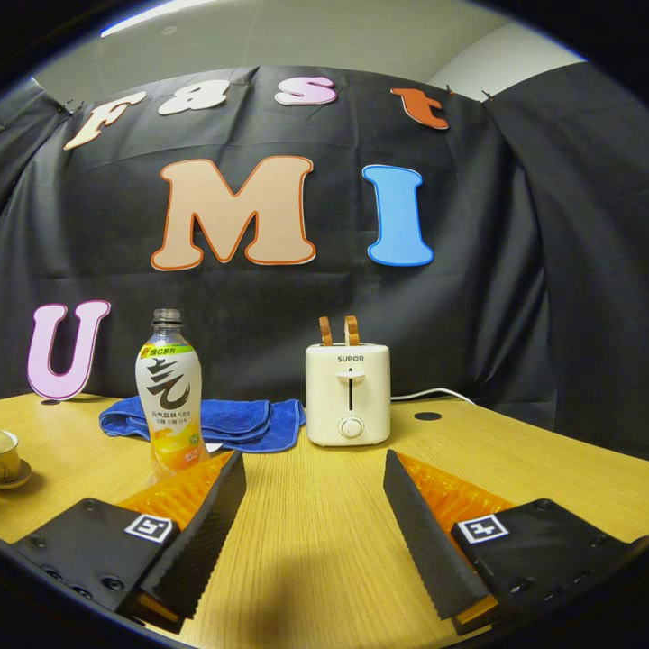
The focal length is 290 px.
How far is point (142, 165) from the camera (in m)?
0.588
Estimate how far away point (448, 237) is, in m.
0.712
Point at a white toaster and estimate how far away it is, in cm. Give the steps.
Pixel: (346, 370)
Edge pixels: (306, 394), (390, 394)
Span in pixels = 390 − 306 = 84 px
Actual span ≈ 12.6 cm
Distance = focal length × actual span / span in pixels = 290 × 12.6 / 84 = 43.5 cm
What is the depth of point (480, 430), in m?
0.441
